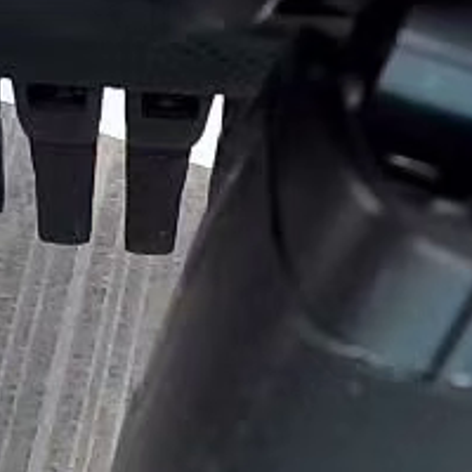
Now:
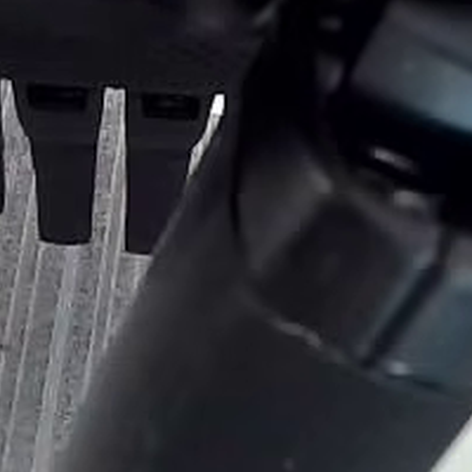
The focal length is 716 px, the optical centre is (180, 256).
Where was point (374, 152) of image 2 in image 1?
on the gripper
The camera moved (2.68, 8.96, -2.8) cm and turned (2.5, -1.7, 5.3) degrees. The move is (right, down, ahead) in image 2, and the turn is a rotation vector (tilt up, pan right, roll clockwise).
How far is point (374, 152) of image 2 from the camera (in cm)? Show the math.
Match in image 1: it moves with the camera, so can't triangulate
Estimated depth ≈ 5.2 cm
